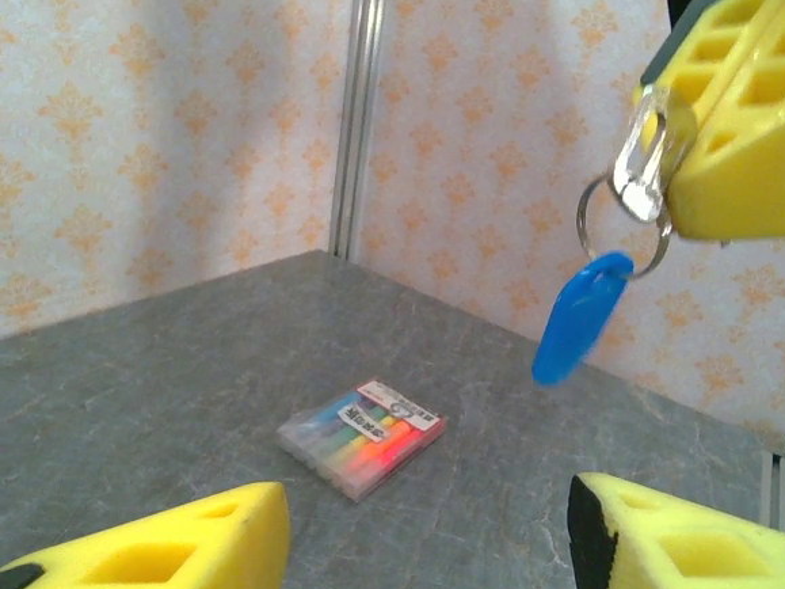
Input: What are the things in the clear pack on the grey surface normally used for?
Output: Colouring, drawing or highlighting.
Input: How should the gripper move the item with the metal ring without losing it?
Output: Keep a firm hold on the metal fitting and move slowly so the dangling blue piece doesn't swing or snag.
Input: I need the approach-axis distance from the fingertips to the point at 648,155. Report lengths in cm. Digits only.
Output: 4.1
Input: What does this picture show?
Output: A gripper with yellow fingers holds a metal ring with a blue piece hanging from it, near a clear pack of colourful markers on a grey surface in front of patterned wallpaper.
